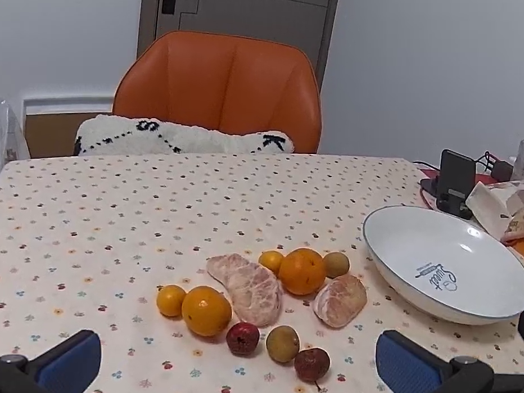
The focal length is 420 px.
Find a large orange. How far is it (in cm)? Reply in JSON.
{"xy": [302, 271], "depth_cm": 36.2}
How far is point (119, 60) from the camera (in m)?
1.611
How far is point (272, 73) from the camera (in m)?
0.904
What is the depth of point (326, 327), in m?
0.347
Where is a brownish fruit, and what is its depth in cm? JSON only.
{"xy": [311, 362], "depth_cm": 28.8}
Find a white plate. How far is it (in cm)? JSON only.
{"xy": [436, 258], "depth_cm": 45.8}
